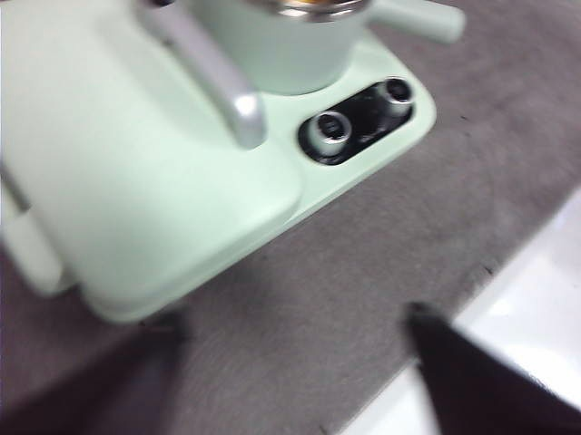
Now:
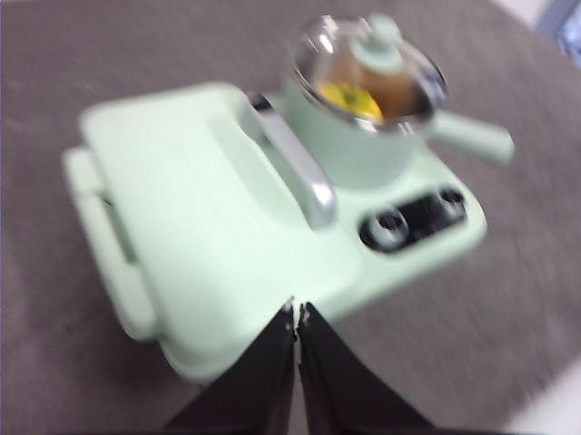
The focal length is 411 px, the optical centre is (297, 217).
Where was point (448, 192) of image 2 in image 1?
[394, 82]
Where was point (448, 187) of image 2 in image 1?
[394, 76]
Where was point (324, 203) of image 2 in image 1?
[248, 113]
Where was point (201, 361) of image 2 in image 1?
[131, 306]
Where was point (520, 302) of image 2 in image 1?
[470, 192]
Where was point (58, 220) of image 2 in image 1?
out of view
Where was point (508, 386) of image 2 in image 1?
[458, 277]
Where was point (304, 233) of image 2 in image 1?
[232, 152]
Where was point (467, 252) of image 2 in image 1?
[416, 146]
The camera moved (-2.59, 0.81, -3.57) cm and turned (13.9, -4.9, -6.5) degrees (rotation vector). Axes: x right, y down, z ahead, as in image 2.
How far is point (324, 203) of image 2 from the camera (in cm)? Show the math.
Same point in image 1: (248, 113)
Lens distortion: small
Without the rotation = (248, 113) rotated by (-13.9, 4.9, 6.5) degrees = (291, 212)
Disparity in x = 291 - 324 = -33 px
Pixels from centre = 291 - 297 = -6 px
Depth = (focal length * move right - pixels from centre * move ahead) / disparity = (411 * (-2.59) - (-6) * (-3.57)) / (-33) = (-1064.49 - 21.42) / (-33) = -1085.91 / (-33) = 32.9 cm
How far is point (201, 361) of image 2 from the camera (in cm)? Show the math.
Same point in image 1: (131, 306)
Lens distortion: small
Without the rotation = (131, 306) rotated by (-13.9, 4.9, 6.5) degrees = (144, 394)
Disparity in x = 144 - 201 = -57 px
Pixels from centre = 144 - 297 = -153 px
Depth = (focal length * move right - pixels from centre * move ahead) / disparity = (411 * (-2.59) - (-153) * (-3.57)) / (-57) = (-1064.49 - 546.21) / (-57) = -1610.7 / (-57) = 28.3 cm
